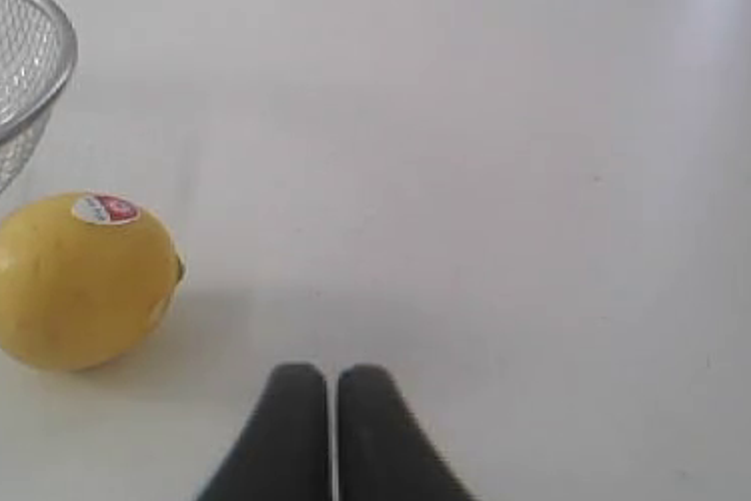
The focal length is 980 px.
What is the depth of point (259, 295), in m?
0.39
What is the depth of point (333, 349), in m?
0.36
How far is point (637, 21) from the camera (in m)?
0.61
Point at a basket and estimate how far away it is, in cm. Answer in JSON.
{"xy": [53, 71], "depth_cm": 39.3}
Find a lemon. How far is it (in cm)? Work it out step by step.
Pixel: (77, 277)
Edge pixels: (31, 365), (116, 197)
Apparent span = sqrt((116 - 31)^2 + (365 - 197)^2) = 188 px
Real span: about 6.2 cm
Distance from the camera = focal length * real span / apparent span = 980 * 6.2 / 188 = 32.3 cm
